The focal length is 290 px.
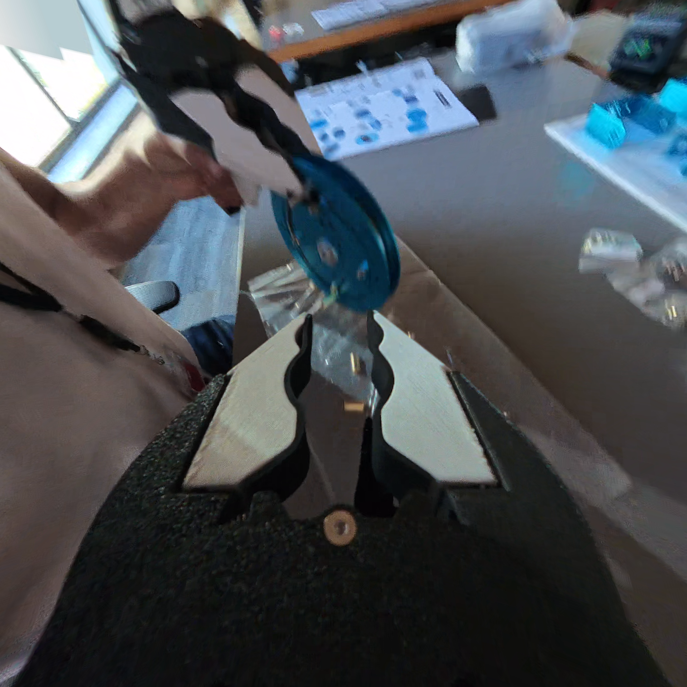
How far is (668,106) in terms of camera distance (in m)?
0.362

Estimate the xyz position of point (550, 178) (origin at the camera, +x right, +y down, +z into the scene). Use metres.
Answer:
(0.244, -0.194, 0.339)

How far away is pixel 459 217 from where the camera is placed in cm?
32.9

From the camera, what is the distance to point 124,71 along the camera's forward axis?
17.5 centimetres

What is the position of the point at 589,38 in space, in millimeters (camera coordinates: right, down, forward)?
(453, -562, 530)

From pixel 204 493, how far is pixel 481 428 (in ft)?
0.220

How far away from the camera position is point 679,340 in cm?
21.5

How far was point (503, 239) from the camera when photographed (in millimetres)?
299

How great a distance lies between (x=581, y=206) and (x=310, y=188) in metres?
0.307

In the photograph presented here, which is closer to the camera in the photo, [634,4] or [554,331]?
[554,331]

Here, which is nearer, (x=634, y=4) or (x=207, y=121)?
(x=207, y=121)

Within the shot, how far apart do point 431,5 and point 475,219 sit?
3.204 ft

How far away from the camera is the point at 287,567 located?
0.153 ft

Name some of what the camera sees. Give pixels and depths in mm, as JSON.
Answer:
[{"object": "white sheet", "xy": [383, 107], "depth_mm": 507}]

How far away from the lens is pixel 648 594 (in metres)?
0.149

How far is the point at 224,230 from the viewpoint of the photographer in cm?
175.7

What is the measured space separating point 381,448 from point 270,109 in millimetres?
216

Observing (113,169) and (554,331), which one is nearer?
(554,331)
